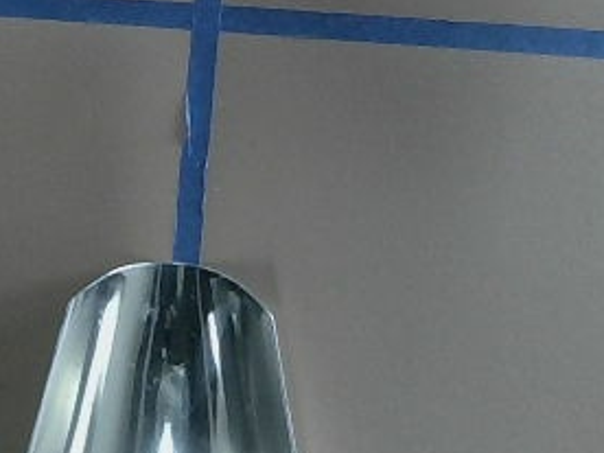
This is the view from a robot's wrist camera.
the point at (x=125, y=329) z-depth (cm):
35.2
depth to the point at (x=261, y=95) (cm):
36.6
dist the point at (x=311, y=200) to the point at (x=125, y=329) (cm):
8.1
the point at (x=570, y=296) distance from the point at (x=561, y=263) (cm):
1.2
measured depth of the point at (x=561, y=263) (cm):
37.6
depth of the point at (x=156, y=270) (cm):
35.9
